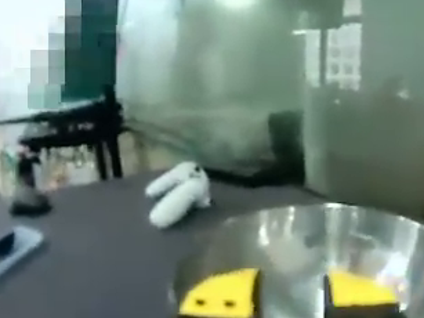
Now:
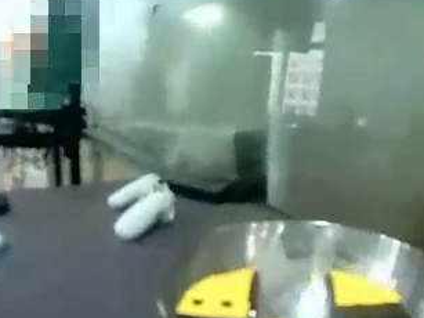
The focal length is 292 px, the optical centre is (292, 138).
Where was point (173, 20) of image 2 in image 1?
[203, 7]
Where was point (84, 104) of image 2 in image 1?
[120, 99]
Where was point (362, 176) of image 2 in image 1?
[400, 153]
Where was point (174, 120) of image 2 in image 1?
[212, 107]
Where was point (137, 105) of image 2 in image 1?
[175, 95]
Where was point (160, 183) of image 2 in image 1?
[197, 170]
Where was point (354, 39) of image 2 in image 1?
[383, 12]
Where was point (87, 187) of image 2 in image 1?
[128, 179]
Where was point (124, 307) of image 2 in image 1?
[156, 295]
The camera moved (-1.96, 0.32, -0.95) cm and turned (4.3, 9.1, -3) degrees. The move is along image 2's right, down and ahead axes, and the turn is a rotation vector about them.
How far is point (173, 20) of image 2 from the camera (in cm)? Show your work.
Same point in image 1: (203, 7)
Lens distortion: too large to triangulate
Depth by eye ~ 84.1 cm
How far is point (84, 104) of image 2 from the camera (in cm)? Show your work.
Same point in image 1: (120, 99)
Lens distortion: too large to triangulate
Depth by eye ~ 67.0 cm
